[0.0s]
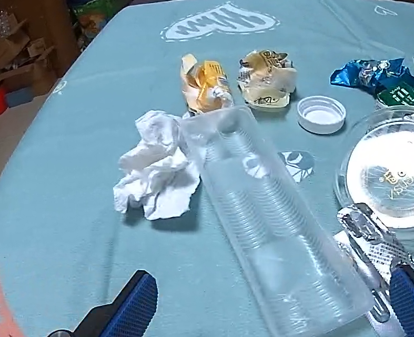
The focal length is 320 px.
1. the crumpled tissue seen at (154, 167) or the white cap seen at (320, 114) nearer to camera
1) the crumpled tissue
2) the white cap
1
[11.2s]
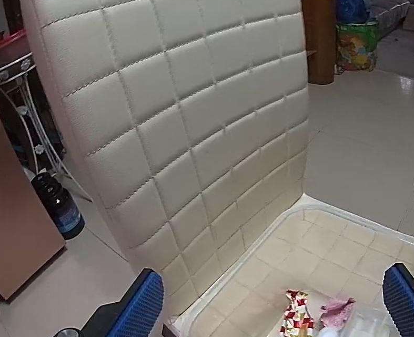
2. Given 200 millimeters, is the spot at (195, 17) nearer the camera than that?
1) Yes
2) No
2
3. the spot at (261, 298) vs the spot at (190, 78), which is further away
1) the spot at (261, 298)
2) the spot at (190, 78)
1
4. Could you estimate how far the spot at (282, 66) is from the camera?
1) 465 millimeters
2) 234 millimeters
1
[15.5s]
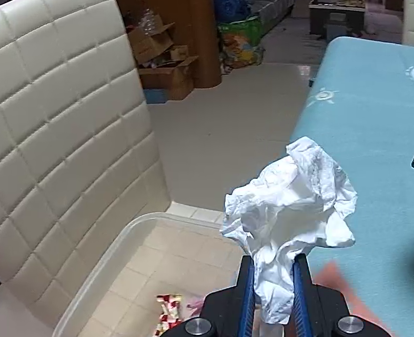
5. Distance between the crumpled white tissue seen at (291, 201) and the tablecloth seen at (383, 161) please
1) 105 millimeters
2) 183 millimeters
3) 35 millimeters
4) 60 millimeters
2
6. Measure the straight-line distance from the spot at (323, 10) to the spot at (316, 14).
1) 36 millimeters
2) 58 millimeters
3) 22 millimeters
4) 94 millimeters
4
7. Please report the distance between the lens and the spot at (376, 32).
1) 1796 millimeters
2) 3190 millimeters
2
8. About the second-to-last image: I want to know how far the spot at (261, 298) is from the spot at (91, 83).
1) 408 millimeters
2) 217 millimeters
1
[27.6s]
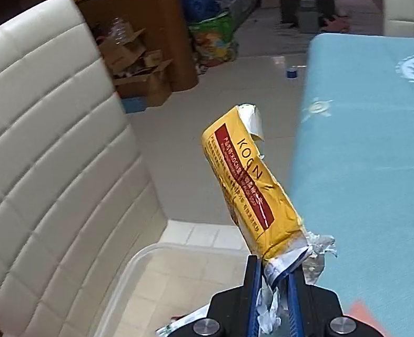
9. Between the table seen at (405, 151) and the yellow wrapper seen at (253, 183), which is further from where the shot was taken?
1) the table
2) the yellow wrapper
1
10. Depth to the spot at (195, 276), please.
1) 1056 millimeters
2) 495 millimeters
2
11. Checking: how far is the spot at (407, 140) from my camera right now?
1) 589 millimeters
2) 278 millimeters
2
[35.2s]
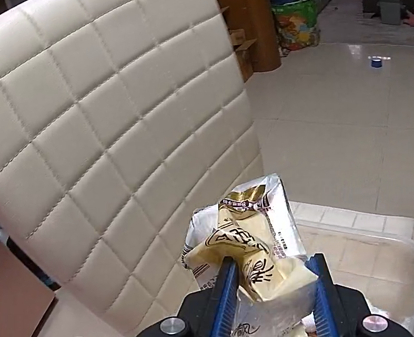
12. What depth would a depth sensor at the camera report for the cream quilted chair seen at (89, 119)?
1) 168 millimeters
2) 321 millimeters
2
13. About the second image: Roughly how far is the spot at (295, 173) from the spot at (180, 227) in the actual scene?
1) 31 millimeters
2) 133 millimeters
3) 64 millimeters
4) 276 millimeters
4
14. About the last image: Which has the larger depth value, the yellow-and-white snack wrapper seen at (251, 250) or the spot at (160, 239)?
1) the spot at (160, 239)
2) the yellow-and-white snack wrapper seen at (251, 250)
1
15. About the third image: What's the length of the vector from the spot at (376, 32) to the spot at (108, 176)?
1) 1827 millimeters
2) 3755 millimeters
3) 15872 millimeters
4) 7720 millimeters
2
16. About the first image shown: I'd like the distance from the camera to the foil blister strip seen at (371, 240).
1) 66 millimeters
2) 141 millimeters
2
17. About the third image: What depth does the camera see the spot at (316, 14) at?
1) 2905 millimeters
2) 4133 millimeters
1
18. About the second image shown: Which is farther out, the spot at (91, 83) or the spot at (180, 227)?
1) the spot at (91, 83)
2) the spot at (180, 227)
2
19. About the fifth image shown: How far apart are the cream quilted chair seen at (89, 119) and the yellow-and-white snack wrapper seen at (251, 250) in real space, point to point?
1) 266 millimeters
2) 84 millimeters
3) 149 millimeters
1
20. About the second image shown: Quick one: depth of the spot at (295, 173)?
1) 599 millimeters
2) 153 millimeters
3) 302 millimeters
1
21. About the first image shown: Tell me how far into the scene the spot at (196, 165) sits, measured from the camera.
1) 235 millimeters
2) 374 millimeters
1
